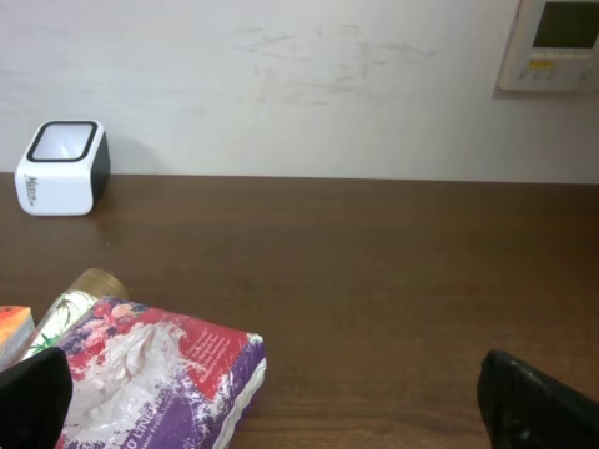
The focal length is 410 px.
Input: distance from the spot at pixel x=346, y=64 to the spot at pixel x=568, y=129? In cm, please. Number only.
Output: 36.2
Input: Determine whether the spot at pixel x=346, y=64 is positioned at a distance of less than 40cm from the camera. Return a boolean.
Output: false
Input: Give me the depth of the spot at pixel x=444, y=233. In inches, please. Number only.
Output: 20.1
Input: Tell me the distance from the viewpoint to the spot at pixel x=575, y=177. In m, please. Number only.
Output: 0.686
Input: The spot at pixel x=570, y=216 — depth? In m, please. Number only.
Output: 0.576
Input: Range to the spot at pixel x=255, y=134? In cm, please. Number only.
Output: 59.8
